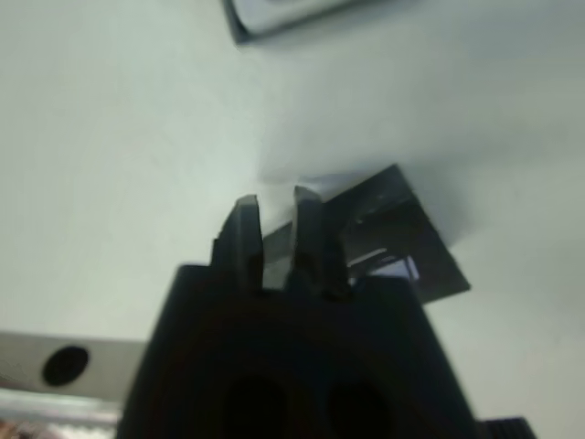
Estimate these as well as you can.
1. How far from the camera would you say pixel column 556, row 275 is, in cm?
Estimated at 12.9 cm.
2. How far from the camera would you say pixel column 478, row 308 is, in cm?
Estimated at 14.8 cm.
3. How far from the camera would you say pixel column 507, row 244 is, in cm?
Estimated at 12.4 cm.
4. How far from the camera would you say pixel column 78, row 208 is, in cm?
Estimated at 15.3 cm.
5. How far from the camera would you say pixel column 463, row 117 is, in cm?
Estimated at 9.8 cm.
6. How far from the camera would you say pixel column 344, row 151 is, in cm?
Estimated at 11.2 cm.
